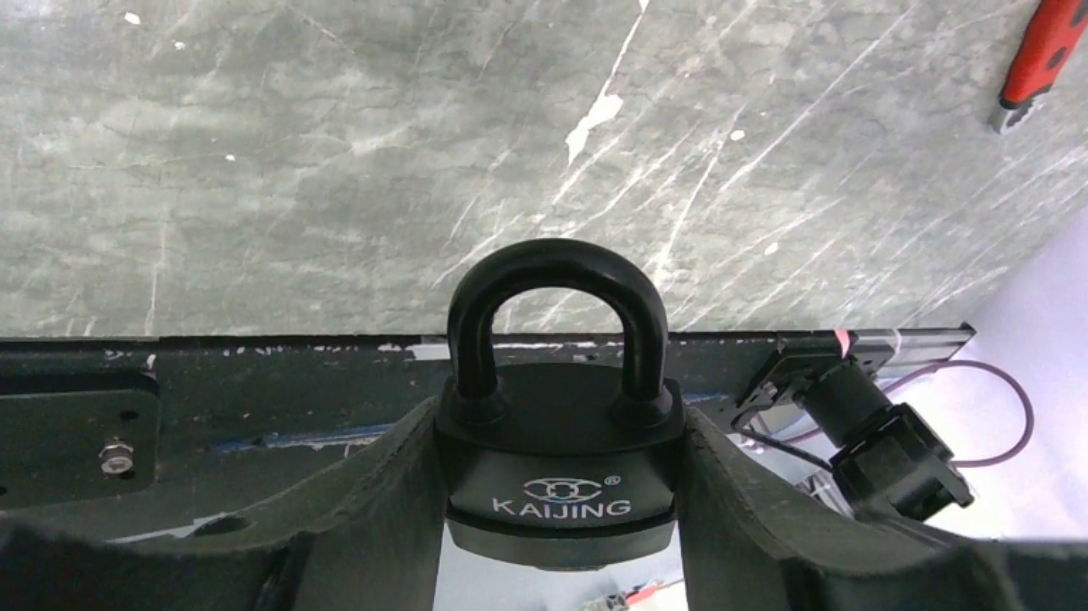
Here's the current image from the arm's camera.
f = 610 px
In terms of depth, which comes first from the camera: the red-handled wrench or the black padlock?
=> The black padlock.
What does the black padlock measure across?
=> 0.052 m.
